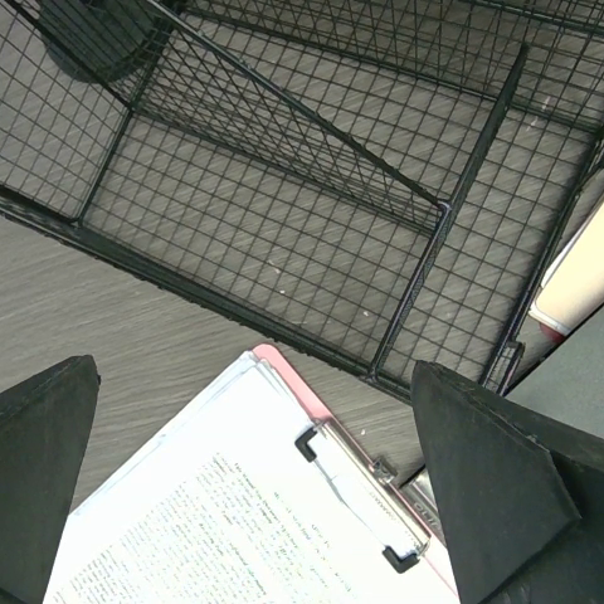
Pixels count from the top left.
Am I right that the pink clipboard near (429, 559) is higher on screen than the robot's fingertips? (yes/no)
No
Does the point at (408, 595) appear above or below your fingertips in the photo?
Below
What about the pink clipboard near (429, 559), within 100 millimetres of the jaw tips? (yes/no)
No
